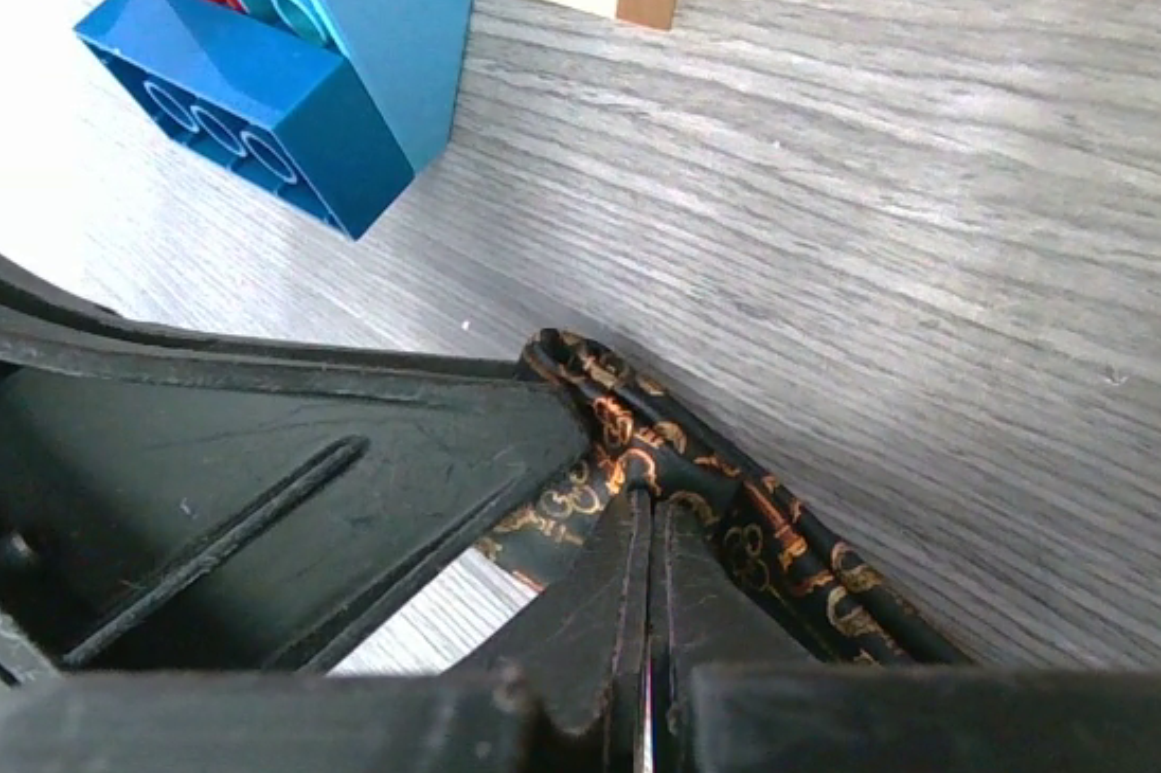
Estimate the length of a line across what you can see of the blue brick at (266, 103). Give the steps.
Real size ≈ 7.1 cm
Edges: (95, 11), (410, 181)
Apparent size = √((410 - 95)² + (181 - 11)²) = 358 px
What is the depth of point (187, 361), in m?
0.130
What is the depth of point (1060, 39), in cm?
10.6
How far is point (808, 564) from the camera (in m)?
0.136
